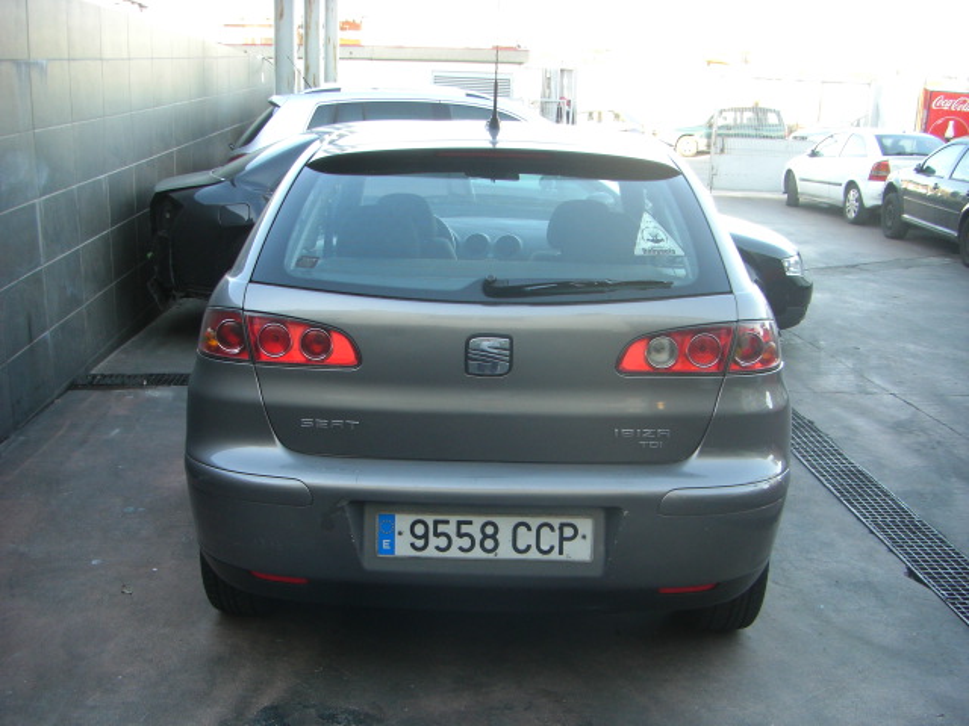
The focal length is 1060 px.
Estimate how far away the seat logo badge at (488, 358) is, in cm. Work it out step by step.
Opposite edges: (465, 356), (512, 356)
Physical span ≈ 11.4 cm
Apparent span = 512 - 465 = 47 px
Distance from the camera = focal length * physical span / apparent span = 1060 * 11.4 / 47 = 257.1 cm
